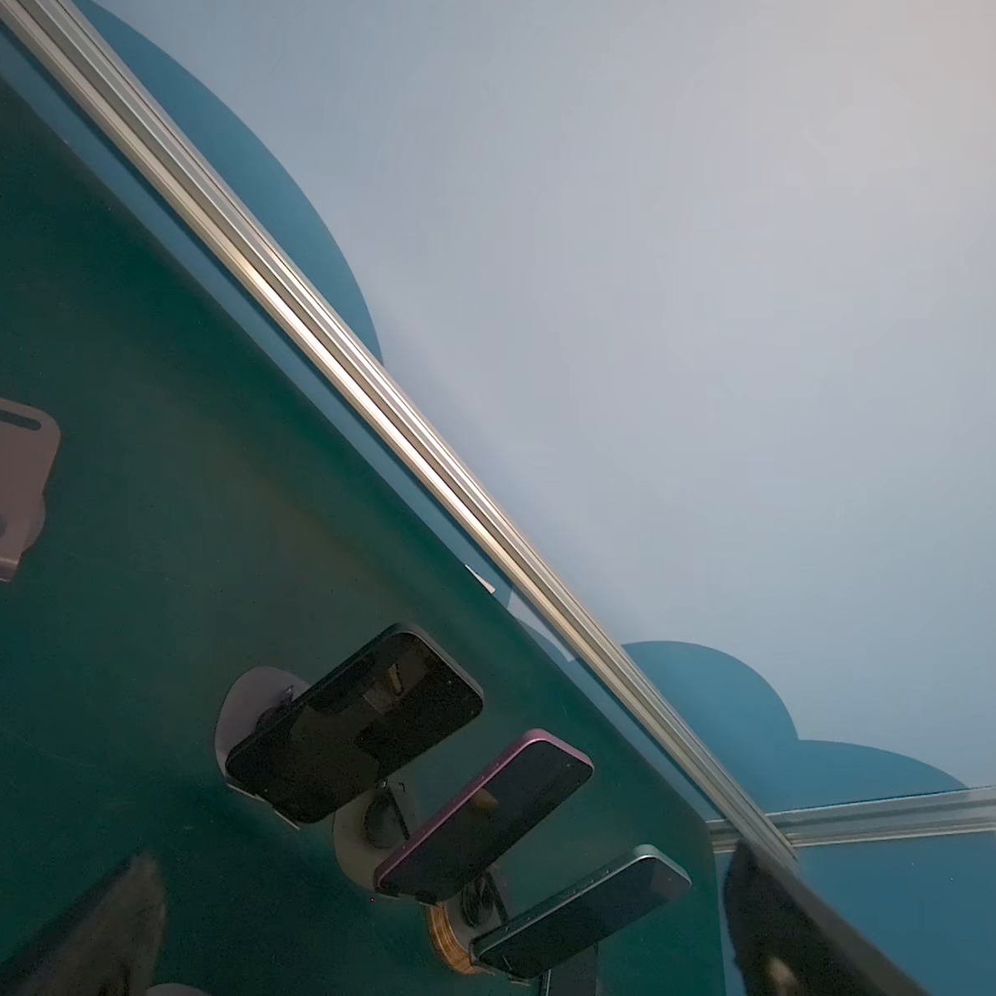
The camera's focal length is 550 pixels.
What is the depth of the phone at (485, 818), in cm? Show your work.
Real size ≈ 14.4 cm
Opposite edges: (399, 895), (568, 745)
Size in the image = sqrt((568 - 399)^2 + (895 - 745)^2) = 226 px
Distance = focal length * real size / size in the image = 550 * 14.4 / 226 = 35.0 cm
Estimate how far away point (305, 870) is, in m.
0.363
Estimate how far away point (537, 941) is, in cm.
37.4
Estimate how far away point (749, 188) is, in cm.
36.0
